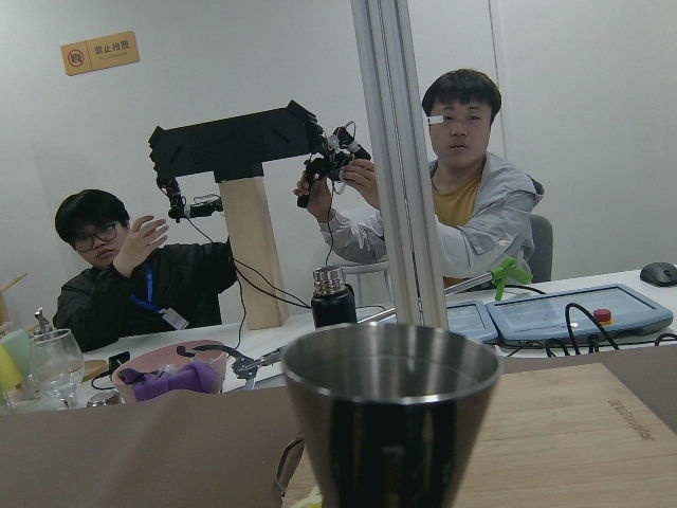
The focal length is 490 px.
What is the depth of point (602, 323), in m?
0.866
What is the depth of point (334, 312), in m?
0.774
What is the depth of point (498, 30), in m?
2.276
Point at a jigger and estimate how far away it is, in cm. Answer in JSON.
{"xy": [379, 429], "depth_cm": 16.8}
